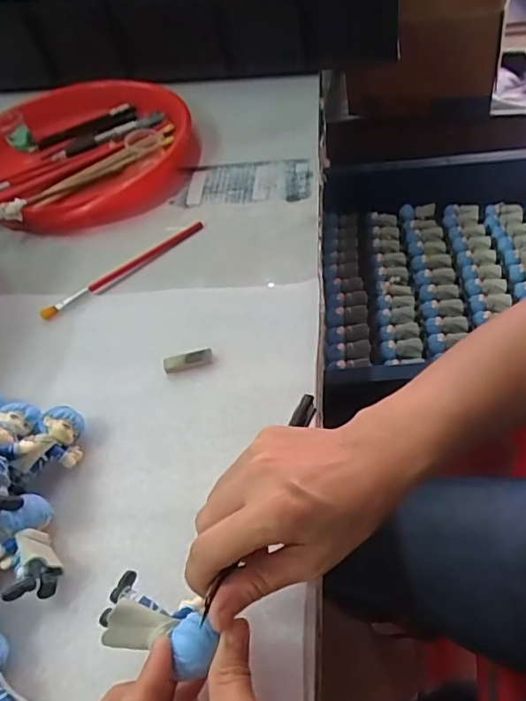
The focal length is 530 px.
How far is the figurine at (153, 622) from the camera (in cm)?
25.9
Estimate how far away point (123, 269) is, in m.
0.479
